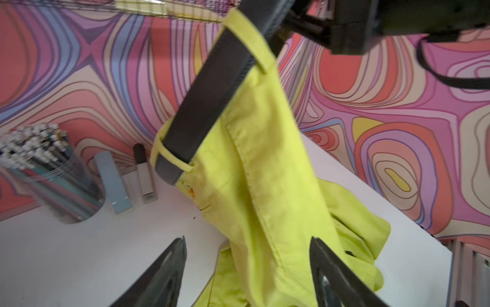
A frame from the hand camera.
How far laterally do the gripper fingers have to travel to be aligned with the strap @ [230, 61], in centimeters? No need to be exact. 1 left
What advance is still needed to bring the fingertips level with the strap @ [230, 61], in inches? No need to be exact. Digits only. 3
